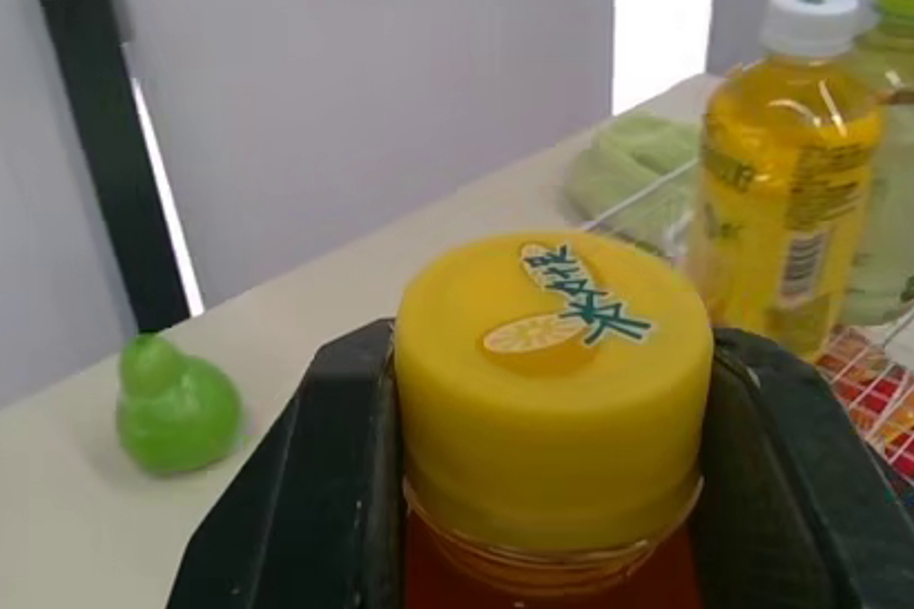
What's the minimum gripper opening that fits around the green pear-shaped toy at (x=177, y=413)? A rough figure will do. 71 millimetres.
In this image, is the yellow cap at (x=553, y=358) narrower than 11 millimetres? No.
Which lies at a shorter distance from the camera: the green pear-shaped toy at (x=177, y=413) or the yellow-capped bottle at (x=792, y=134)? The yellow-capped bottle.
